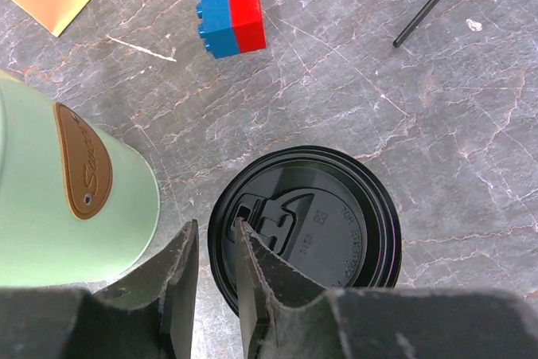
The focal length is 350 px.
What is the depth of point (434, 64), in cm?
21.8
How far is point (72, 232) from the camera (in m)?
0.16
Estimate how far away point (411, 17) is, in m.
0.23
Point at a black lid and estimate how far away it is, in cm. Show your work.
Location: (313, 202)
Edge pixels: (208, 240), (394, 208)
Size in pixels = sqrt((394 - 208)**2 + (240 - 208)**2) = 189 px
Actual size ~ 9.2 cm
Distance = focal length * actual size / size in pixels = 350 * 9.2 / 189 = 17.0 cm
